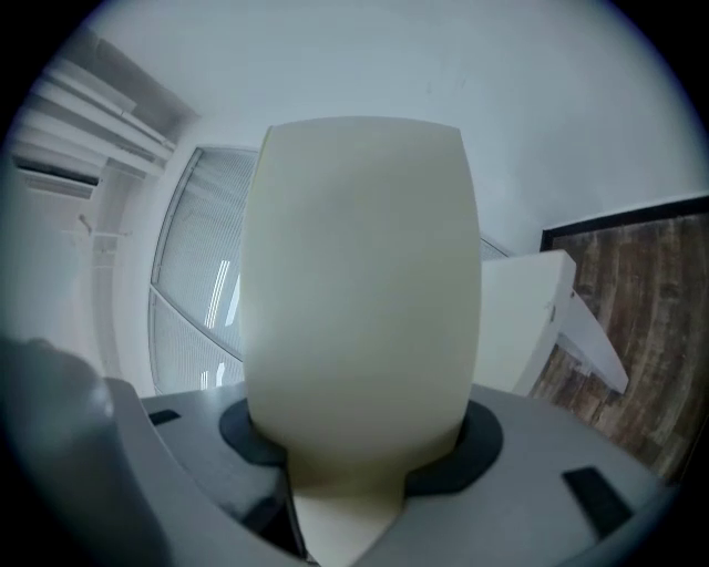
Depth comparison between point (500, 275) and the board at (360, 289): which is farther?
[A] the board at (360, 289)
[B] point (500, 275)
[B] point (500, 275)
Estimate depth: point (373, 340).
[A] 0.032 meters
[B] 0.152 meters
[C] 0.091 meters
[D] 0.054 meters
[D] 0.054 meters
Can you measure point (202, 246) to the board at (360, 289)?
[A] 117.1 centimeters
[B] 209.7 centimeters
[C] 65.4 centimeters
[A] 117.1 centimeters
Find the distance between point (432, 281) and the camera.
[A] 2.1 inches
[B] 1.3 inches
[A] 2.1 inches
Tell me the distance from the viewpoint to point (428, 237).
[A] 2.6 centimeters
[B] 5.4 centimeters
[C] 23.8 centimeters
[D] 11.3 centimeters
[B] 5.4 centimeters
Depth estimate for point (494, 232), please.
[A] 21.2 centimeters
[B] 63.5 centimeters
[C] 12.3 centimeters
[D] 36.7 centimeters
[B] 63.5 centimeters
